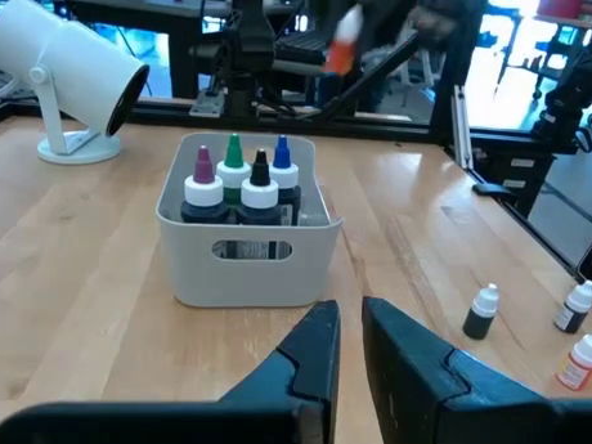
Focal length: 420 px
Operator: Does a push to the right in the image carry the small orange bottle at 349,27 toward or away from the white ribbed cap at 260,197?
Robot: Away from
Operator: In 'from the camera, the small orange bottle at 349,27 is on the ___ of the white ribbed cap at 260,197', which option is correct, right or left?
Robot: Right
